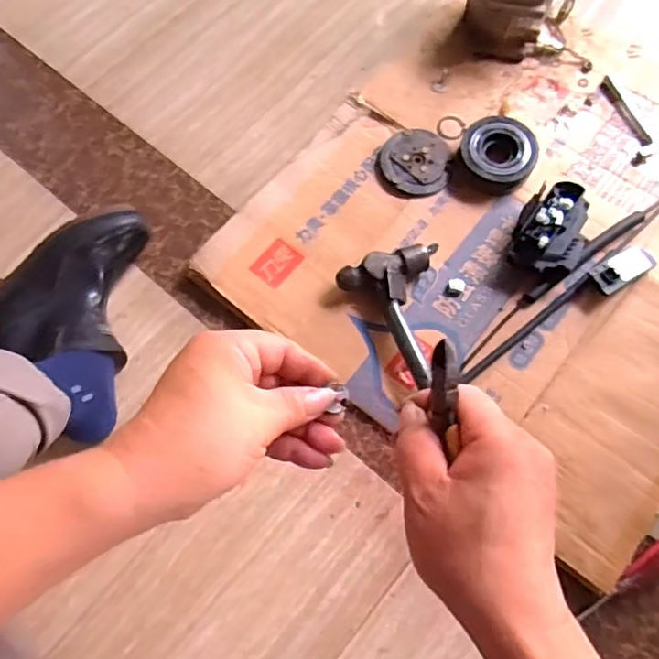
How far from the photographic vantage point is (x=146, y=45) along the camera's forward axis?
3.167 ft

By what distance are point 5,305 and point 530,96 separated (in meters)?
0.79

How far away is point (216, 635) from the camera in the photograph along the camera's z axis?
0.65m

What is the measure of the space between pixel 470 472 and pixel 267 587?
1.555ft

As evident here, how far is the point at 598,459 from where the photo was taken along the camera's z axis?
681mm

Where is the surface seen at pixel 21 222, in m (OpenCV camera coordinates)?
(-0.446, -0.154, 0.843)

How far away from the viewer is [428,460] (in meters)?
0.28

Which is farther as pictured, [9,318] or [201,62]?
[201,62]

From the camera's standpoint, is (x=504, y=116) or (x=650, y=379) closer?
(x=650, y=379)

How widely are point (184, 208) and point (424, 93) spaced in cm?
39.4

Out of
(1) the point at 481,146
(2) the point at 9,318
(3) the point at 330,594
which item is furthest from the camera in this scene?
(1) the point at 481,146

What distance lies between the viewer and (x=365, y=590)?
25.32 inches

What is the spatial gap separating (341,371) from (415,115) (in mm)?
405

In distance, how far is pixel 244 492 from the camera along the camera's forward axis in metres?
0.71

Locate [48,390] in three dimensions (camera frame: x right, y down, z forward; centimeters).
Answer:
(-26.5, 5.7, 54.9)

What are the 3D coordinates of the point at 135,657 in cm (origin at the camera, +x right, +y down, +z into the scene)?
(-21.4, 36.2, 64.2)

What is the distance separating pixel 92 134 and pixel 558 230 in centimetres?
69.5

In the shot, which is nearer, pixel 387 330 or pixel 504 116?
pixel 387 330

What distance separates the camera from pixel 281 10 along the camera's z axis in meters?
0.99

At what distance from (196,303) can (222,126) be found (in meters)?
0.30

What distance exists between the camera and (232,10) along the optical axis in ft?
3.22

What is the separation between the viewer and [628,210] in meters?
0.79

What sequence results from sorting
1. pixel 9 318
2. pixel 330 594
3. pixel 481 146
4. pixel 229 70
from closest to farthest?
pixel 330 594
pixel 9 318
pixel 481 146
pixel 229 70
